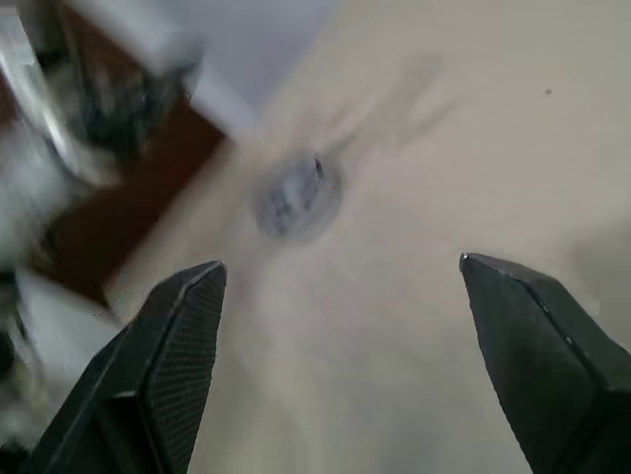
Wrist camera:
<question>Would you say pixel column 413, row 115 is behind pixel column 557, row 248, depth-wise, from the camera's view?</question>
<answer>Yes.</answer>
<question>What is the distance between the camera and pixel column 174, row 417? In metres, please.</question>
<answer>0.066</answer>
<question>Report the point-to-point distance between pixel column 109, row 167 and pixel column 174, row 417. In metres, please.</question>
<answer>0.223</answer>
